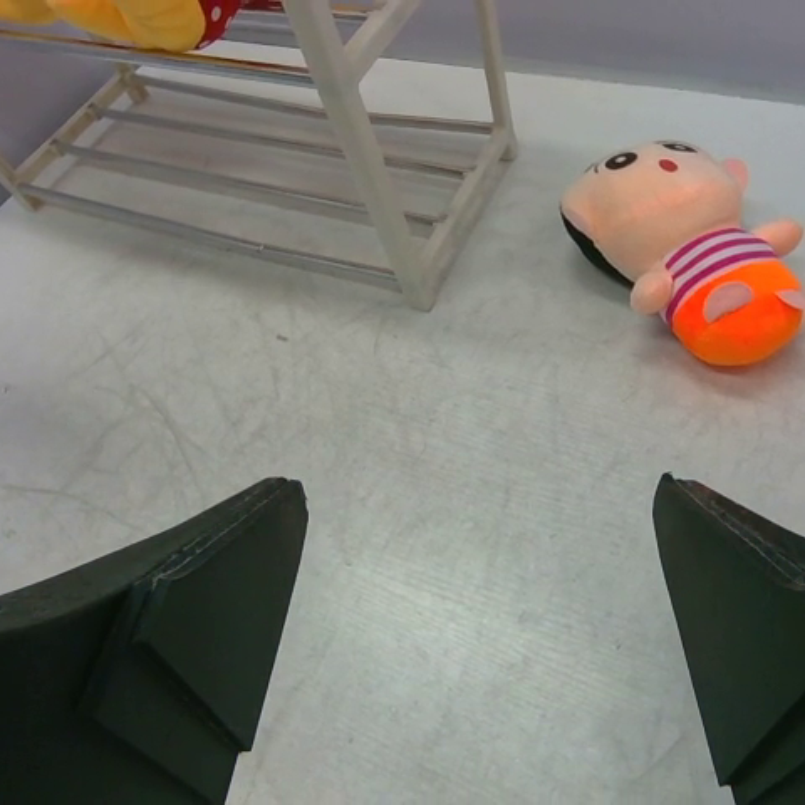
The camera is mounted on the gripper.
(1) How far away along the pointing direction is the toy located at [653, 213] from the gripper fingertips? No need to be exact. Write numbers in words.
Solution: Twenty-seven centimetres.
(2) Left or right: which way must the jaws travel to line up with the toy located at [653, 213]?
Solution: Right.
